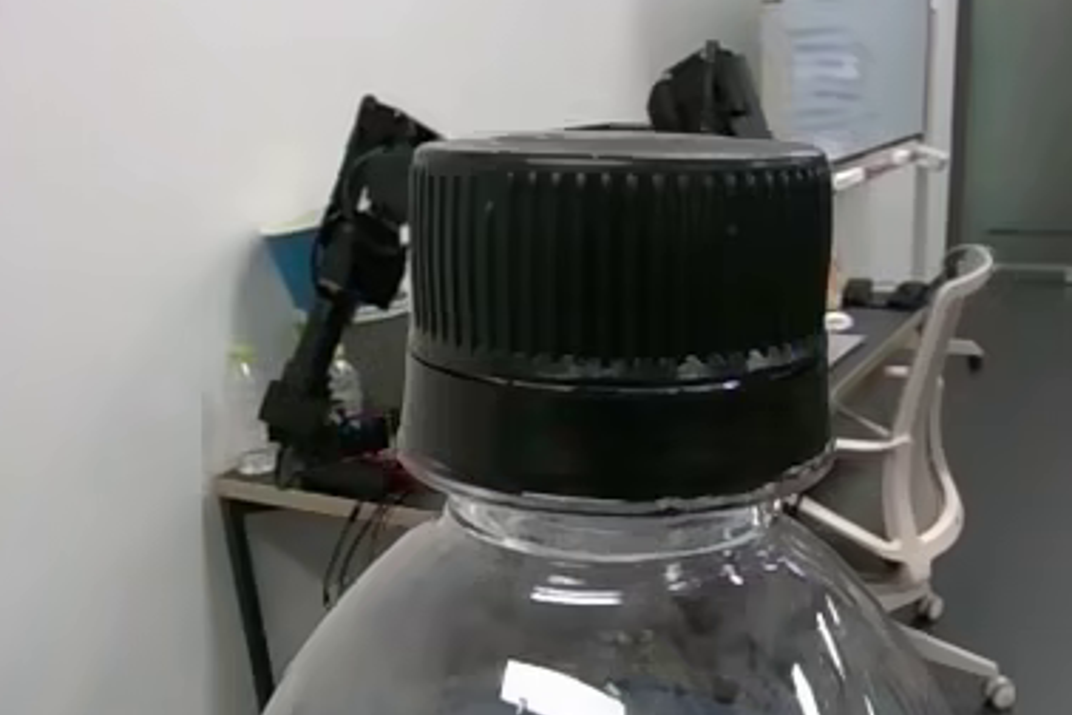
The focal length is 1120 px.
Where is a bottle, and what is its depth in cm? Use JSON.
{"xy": [242, 452], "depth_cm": 185.4}
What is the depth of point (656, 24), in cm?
296.4
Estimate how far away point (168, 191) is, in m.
1.665
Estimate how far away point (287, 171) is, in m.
1.869
